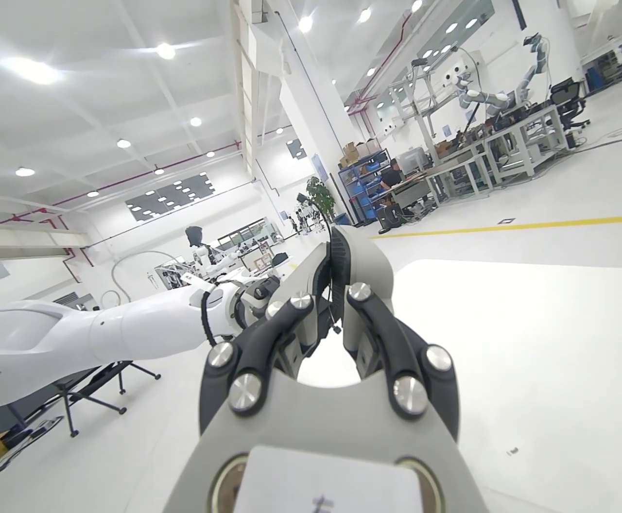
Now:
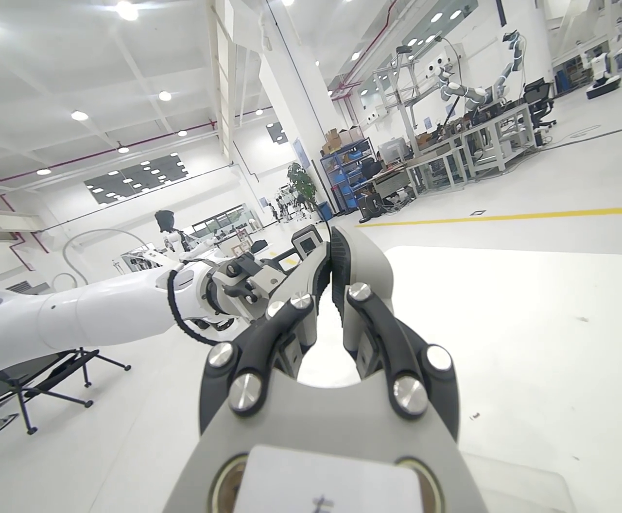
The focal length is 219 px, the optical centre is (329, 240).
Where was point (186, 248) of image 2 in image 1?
[213, 262]
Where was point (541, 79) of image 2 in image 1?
[569, 79]
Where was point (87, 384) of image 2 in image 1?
[122, 392]
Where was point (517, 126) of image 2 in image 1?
[545, 129]
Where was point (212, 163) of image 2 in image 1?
[236, 180]
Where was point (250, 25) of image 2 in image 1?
[271, 53]
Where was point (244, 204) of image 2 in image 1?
[265, 218]
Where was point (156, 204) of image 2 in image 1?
[186, 220]
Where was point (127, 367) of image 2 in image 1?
[157, 376]
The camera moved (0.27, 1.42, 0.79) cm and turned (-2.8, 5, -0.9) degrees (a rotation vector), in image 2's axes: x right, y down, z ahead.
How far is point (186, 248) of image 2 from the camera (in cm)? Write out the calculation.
In image 1: (213, 262)
Lens distortion: small
With the camera's turn undone = (213, 262) rotated by (2.8, -5, 0.9) degrees = (187, 250)
Parallax in y = 250 - 248 = 2 px, too small to triangulate
Estimated depth ≈ 258.5 cm
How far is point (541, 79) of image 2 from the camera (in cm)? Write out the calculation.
In image 1: (569, 79)
Lens distortion: small
With the camera's turn undone = (569, 79) rotated by (2.8, -5, 0.9) degrees = (540, 80)
Parallax in x = 540 - 541 = -1 px, too small to triangulate
Estimated depth ≈ 384.5 cm
